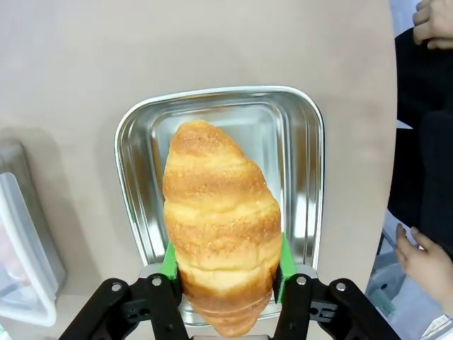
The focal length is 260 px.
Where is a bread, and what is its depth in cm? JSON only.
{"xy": [222, 210], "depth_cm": 10.2}
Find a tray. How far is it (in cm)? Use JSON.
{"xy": [274, 122], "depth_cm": 19.4}
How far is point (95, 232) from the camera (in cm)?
21.7
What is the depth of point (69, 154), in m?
0.19
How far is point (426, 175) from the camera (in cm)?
28.7
